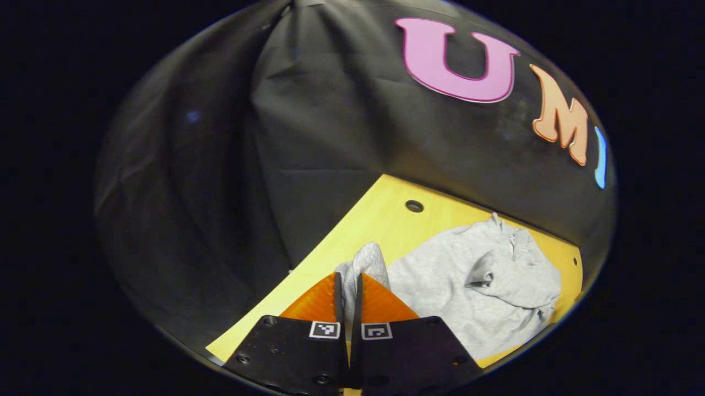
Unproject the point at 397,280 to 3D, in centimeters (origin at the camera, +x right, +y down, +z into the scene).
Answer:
(7.2, 14.6, 25.3)

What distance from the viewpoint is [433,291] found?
0.226 metres

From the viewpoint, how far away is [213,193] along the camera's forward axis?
351 millimetres

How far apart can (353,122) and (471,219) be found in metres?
0.449

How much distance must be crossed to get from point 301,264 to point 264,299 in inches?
3.82

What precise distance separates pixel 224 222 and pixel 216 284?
0.806 feet

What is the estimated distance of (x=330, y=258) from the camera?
29.8 centimetres

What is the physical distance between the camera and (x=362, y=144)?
487 mm

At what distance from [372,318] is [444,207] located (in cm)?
45.6

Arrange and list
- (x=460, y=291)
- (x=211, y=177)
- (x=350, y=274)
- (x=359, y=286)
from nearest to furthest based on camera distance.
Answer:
(x=359, y=286), (x=350, y=274), (x=460, y=291), (x=211, y=177)

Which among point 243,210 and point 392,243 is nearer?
point 392,243

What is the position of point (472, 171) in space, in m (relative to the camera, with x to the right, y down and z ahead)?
(0.336, -0.093, 0.409)

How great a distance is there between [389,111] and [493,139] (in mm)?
289

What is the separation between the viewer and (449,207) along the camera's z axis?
0.456 metres

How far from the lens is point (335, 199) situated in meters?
0.615

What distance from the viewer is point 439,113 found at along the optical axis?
34.7 cm

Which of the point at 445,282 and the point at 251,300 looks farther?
the point at 251,300

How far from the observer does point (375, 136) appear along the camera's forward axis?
18.13 inches

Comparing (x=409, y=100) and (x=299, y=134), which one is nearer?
(x=409, y=100)

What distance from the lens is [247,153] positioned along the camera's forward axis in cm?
44.9

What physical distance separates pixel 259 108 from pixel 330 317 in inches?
21.78

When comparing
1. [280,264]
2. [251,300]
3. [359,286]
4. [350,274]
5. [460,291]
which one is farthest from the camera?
[280,264]

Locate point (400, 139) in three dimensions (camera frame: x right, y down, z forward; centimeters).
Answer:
(13.0, -18.9, 44.3)
